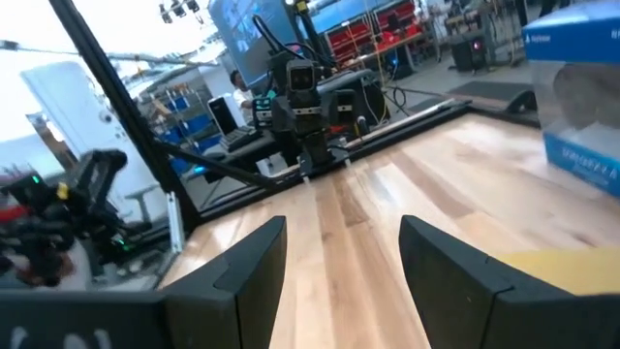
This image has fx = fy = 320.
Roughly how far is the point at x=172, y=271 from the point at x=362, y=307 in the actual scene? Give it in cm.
44 cm
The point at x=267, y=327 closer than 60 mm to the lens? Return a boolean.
false
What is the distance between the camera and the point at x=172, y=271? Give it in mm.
614 mm
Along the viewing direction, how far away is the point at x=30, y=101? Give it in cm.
359 cm
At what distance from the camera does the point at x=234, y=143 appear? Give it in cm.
127 cm
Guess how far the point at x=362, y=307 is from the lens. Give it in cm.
33 cm
